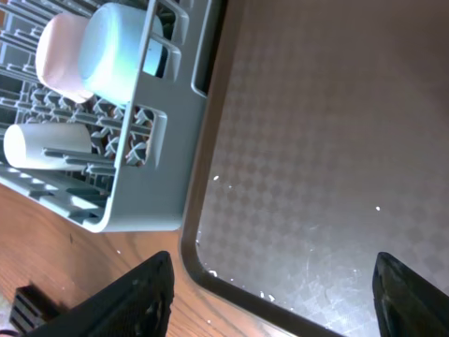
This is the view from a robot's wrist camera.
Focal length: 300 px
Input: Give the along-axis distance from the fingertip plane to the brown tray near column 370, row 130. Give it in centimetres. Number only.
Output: 18.8
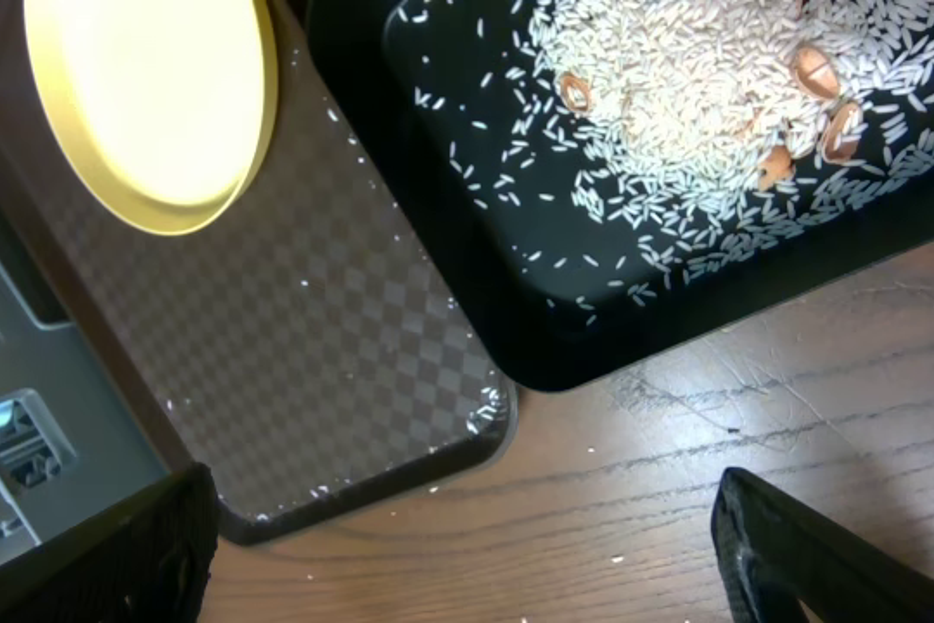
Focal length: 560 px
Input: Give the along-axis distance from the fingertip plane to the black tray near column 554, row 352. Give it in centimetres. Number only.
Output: 14.6
